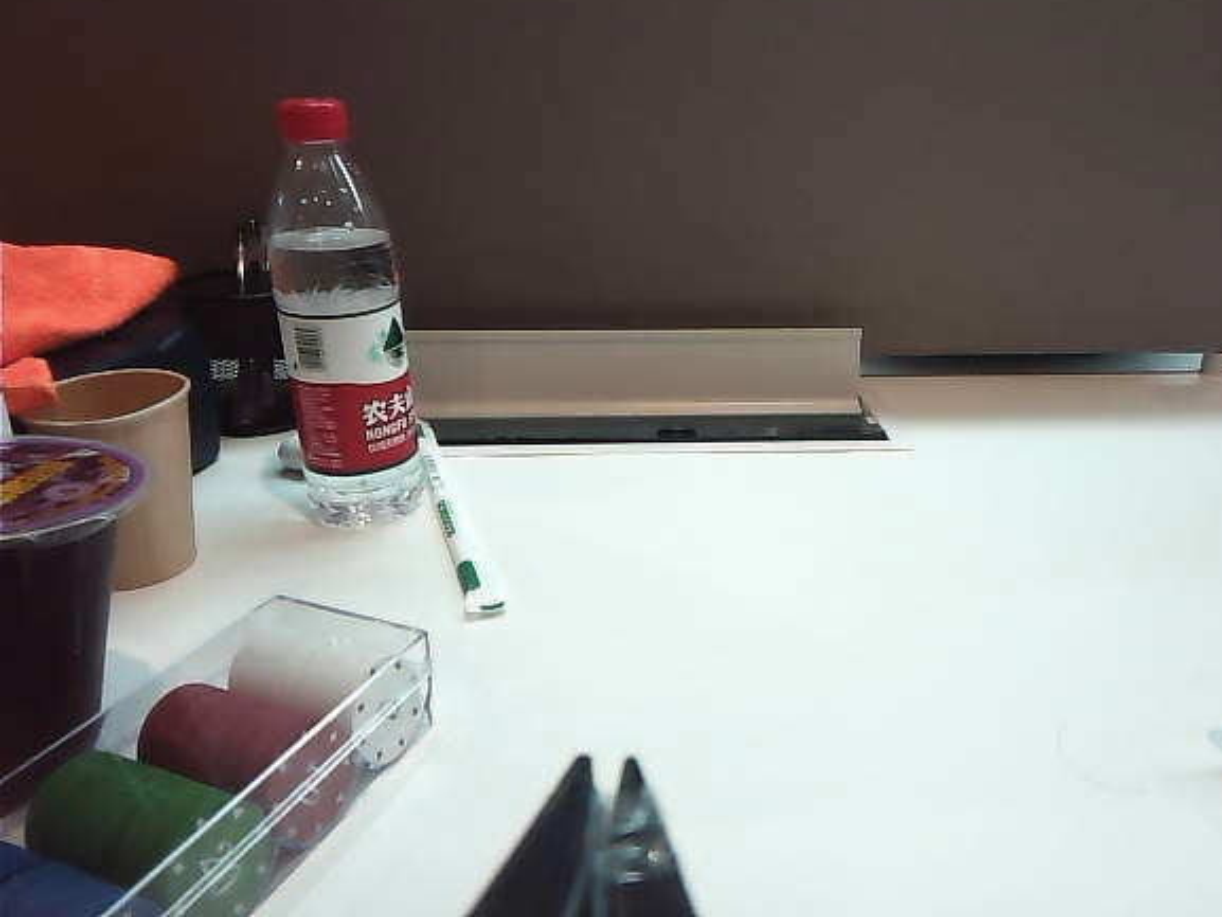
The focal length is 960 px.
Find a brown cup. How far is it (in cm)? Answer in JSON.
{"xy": [130, 424], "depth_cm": 45.3}
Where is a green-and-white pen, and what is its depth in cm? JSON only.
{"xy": [481, 598], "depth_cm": 46.7}
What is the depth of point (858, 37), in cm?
66.7
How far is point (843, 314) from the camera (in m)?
0.762
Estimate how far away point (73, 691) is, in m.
0.338
